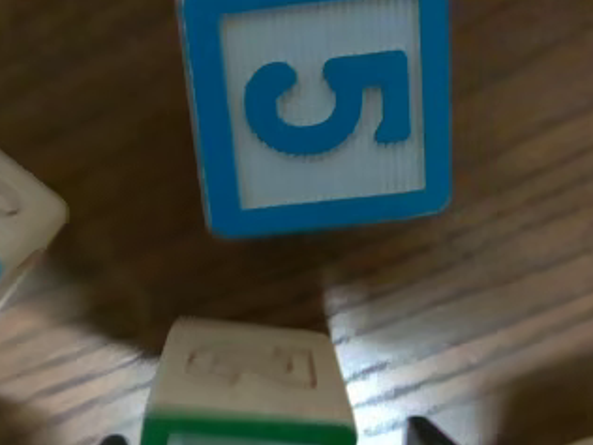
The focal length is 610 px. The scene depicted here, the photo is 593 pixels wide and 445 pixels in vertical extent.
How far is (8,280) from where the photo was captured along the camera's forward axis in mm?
84

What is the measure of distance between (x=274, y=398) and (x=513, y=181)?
5.6cm

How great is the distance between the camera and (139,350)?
4.37 inches

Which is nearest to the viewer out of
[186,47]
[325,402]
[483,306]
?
[186,47]

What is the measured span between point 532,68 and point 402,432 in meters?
0.070

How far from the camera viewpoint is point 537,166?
108 mm

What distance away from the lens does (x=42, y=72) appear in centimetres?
9.8

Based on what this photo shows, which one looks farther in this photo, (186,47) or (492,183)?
(492,183)

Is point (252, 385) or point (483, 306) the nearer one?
point (252, 385)

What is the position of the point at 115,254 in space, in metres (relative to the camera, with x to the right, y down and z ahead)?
(-0.032, 0.006, 0.106)

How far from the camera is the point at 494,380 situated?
0.117m

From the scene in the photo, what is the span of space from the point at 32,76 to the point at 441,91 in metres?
0.066

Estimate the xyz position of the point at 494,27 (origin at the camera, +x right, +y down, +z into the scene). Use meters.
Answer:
(0.031, -0.031, 0.102)

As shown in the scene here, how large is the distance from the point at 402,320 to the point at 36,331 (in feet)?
0.222

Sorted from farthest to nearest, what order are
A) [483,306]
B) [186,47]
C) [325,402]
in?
[483,306] → [325,402] → [186,47]

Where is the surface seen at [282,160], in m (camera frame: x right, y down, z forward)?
(-0.002, -0.007, 0.074)

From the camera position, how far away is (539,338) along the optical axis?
0.380ft

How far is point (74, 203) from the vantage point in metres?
0.104

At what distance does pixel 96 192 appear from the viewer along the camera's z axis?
4.07 inches

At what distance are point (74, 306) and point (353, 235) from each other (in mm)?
52

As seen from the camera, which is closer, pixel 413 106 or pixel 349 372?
pixel 413 106

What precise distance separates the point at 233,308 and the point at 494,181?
2.00 inches

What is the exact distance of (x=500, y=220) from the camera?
110 mm
